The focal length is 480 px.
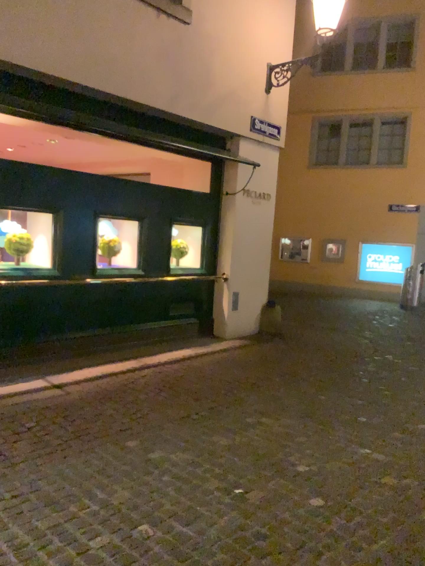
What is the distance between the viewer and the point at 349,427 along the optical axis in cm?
400

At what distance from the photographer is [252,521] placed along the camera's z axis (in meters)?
2.58

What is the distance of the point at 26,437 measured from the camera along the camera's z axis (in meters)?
3.52

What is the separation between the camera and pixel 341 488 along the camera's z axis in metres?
2.98

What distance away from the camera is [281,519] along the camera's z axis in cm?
262

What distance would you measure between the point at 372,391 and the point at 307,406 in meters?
0.91

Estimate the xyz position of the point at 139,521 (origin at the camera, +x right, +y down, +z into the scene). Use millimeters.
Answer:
(-386, 1310, 2537)

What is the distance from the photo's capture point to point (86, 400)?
4324 mm

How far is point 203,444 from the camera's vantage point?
355 cm

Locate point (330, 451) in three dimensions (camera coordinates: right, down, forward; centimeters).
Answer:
(87, 129, 352)

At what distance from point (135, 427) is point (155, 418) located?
0.82ft

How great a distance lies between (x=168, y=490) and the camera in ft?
9.40

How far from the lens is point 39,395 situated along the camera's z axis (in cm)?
432

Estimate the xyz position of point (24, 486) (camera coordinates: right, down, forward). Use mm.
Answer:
(-1128, 1264, 2861)
